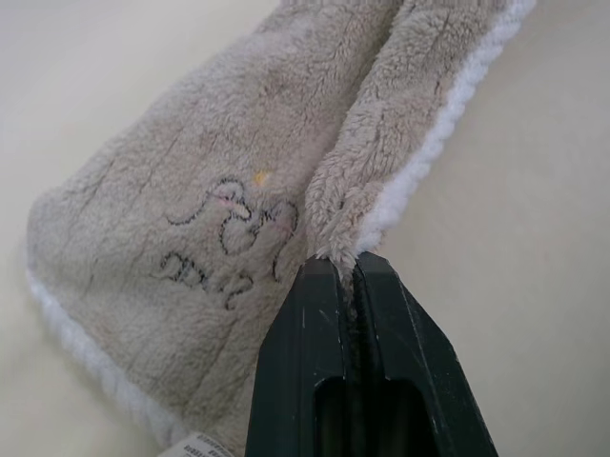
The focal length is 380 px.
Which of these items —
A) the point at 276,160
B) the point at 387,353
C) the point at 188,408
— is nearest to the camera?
the point at 387,353

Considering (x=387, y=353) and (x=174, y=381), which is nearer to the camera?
(x=387, y=353)

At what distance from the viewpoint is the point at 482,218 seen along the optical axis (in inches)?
4.55

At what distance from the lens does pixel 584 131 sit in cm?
12.1

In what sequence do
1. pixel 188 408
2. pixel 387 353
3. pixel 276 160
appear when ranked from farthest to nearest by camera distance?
1. pixel 276 160
2. pixel 188 408
3. pixel 387 353

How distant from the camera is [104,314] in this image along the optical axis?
0.11 metres

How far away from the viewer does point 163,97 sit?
5.26 inches

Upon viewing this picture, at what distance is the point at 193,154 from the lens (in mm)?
125

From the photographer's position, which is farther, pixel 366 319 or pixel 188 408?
pixel 188 408

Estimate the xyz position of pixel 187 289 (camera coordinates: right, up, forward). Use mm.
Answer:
(-34, -17, 110)

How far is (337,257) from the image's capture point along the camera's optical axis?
86 mm

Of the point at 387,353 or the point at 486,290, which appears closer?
the point at 387,353

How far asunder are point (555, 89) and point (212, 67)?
0.12 metres

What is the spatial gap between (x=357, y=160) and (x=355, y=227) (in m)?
0.02

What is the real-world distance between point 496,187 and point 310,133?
0.203 feet

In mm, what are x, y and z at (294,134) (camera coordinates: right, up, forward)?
(-3, 32, 126)

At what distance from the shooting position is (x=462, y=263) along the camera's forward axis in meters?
0.11

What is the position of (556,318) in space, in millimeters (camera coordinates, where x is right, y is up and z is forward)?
(69, -24, 103)

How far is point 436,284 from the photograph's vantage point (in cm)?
11.0

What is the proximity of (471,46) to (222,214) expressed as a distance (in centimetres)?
9.1

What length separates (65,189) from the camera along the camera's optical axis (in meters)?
0.13

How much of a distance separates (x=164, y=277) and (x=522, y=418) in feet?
0.34

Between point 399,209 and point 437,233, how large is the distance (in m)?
0.02
